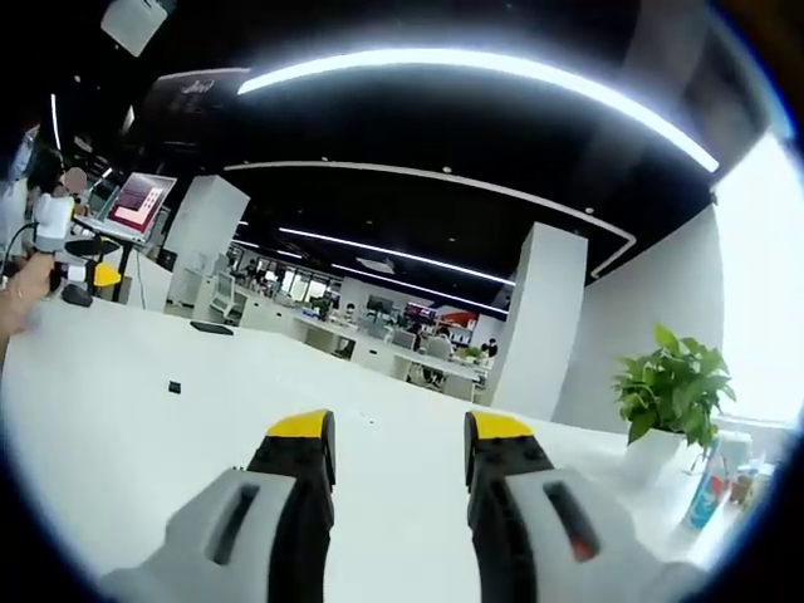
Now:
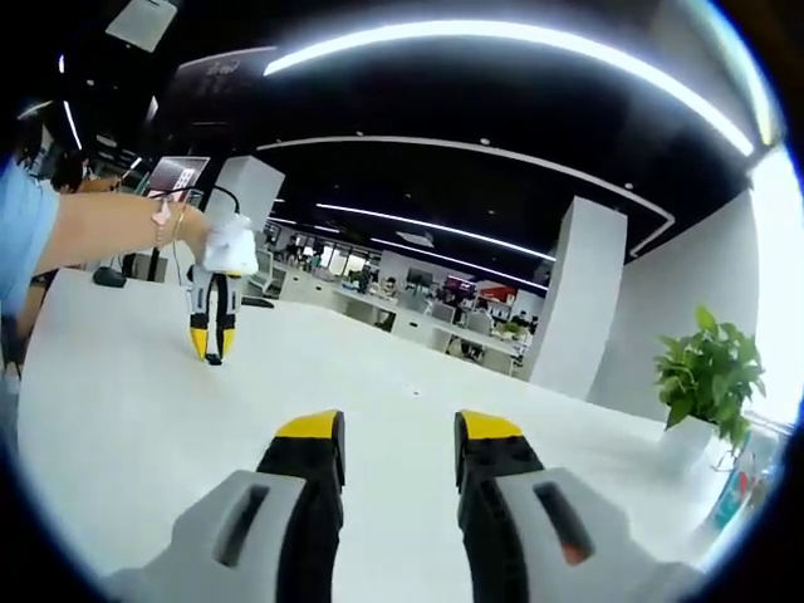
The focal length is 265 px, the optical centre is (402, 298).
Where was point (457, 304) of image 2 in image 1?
[417, 331]
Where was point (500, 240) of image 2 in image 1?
[461, 266]
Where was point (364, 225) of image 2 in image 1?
[326, 251]
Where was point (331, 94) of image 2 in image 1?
[300, 118]
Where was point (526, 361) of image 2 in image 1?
[489, 384]
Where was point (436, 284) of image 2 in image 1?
[397, 311]
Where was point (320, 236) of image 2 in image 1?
[282, 261]
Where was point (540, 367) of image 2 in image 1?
[501, 391]
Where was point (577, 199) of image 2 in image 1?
[537, 224]
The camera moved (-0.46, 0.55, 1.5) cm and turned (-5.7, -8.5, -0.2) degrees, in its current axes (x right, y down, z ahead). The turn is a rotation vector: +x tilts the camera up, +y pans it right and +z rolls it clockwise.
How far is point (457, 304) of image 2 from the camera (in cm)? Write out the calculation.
Same point in image 1: (417, 331)
Lens distortion: small
Without the rotation = (417, 331) rotated by (5.7, 8.5, 0.2) degrees = (457, 305)
Shift in y = 305 - 304 = 1 px, too small to triangulate
Depth ~ 425.9 cm
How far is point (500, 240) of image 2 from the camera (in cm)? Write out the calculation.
Same point in image 1: (461, 266)
Lens distortion: small
Without the rotation = (461, 266) rotated by (5.7, 8.5, 0.2) degrees = (506, 237)
Shift in x = 506 - 500 = 6 px, too small to triangulate
Depth ~ 411.8 cm
